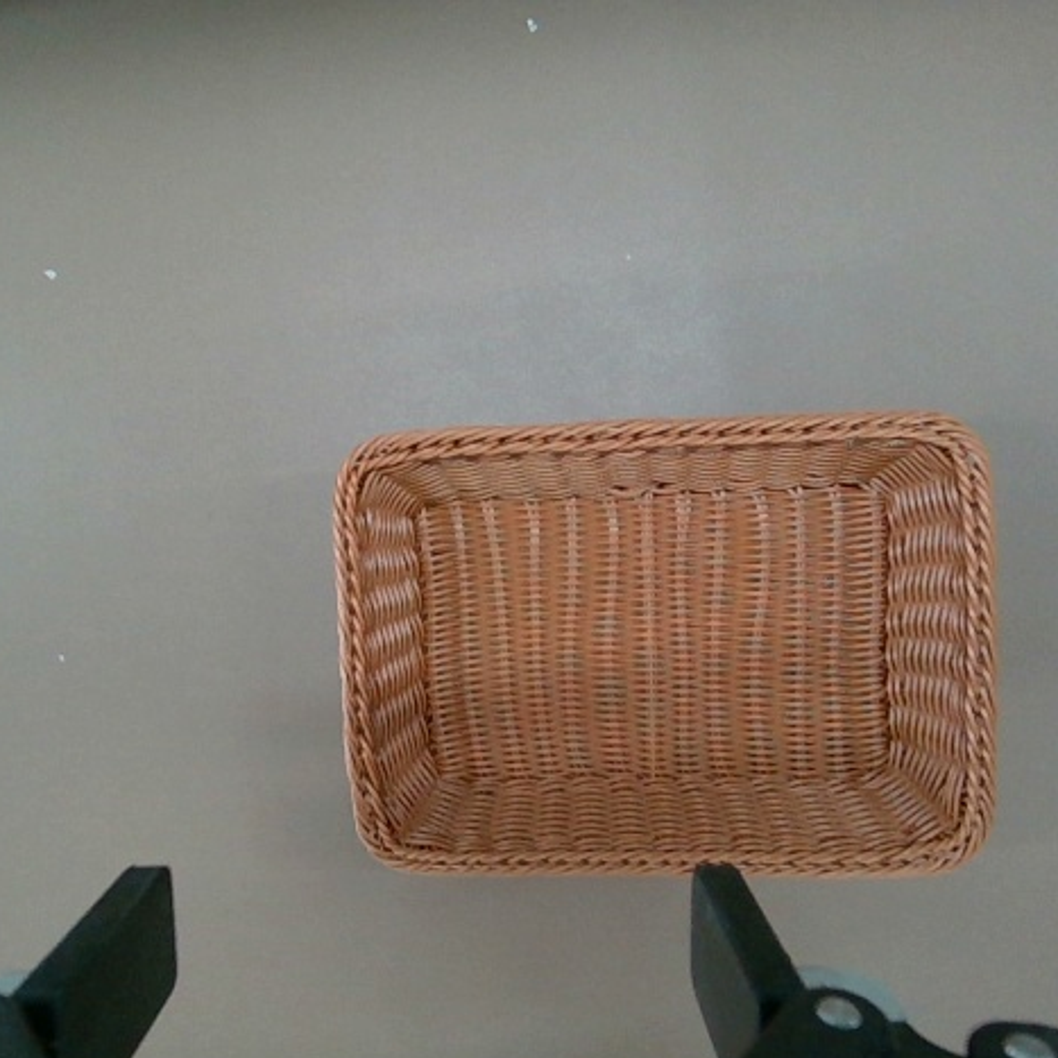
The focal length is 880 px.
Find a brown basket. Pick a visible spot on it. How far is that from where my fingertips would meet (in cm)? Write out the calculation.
Where the fingertips would meet: at (434, 885), depth ≈ 16.4 cm
Brown basket: at (676, 644), depth ≈ 51.6 cm
Forward = object depth − fingertip depth = 51.6 − 16.4 = 35.2 cm
Right of the fingertips ≈ 12.0 cm
Down from the fingertips ≈ -0.9 cm
Straight-line distance = √(forward² + right² + down²) = √(35.2² + 12.0² + (-0.9)²) = 37.2 cm
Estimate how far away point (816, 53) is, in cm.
49.1
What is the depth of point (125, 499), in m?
0.550
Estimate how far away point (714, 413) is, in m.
0.510
